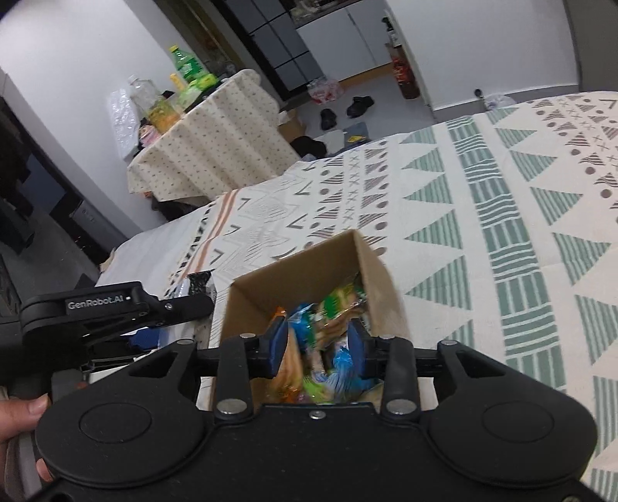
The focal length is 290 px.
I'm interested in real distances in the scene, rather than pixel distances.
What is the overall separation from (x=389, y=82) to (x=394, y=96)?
1.147ft

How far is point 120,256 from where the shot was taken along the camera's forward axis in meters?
1.036

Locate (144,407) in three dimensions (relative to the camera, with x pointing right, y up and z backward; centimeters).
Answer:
(-3.8, -3.4, -4.8)

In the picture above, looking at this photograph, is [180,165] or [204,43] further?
[204,43]

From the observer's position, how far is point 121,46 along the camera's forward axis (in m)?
1.074

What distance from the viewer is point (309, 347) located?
269 millimetres

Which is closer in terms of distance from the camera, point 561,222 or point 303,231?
point 561,222

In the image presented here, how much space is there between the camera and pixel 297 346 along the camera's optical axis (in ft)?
0.887

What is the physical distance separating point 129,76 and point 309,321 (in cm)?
191.3

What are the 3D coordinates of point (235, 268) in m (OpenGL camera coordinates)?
(-0.151, -0.027, -0.520)

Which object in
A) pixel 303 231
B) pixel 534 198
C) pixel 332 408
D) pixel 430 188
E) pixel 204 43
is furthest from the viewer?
pixel 204 43

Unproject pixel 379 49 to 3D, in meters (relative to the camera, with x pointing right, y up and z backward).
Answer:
(0.535, 1.760, -1.987)

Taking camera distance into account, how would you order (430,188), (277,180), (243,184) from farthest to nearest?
(243,184)
(277,180)
(430,188)

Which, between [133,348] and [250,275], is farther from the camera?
[250,275]

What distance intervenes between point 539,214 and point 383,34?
2.431 meters

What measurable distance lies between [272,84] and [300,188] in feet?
9.868

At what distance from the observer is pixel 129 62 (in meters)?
1.177

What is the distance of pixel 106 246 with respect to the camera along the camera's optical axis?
1.961 m

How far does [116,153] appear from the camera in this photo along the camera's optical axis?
1331 mm

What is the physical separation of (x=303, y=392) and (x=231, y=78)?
0.913 m

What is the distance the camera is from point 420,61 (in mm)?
1086

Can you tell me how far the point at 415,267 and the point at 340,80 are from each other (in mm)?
2558

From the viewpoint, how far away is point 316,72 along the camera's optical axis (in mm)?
2686
